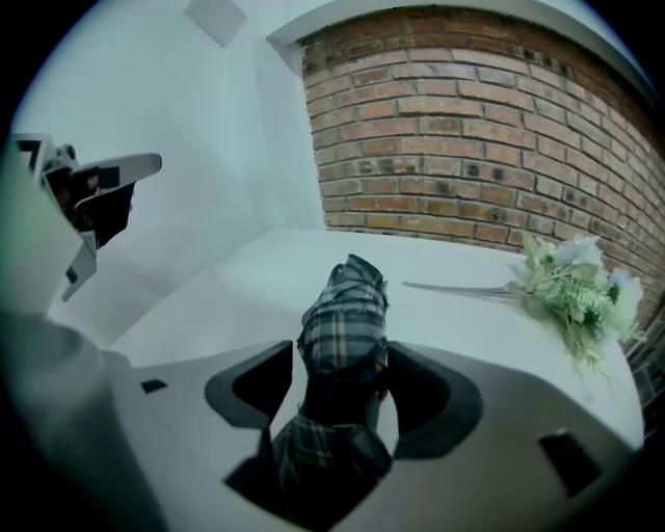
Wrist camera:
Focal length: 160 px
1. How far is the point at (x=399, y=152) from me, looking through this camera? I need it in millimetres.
391mm
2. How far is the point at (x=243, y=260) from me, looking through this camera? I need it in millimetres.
332mm
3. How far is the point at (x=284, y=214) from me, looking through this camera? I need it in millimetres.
495mm
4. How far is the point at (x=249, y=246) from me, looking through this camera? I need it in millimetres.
399mm
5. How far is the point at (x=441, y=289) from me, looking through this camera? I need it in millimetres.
182mm
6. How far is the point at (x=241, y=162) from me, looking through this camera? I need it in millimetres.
351mm
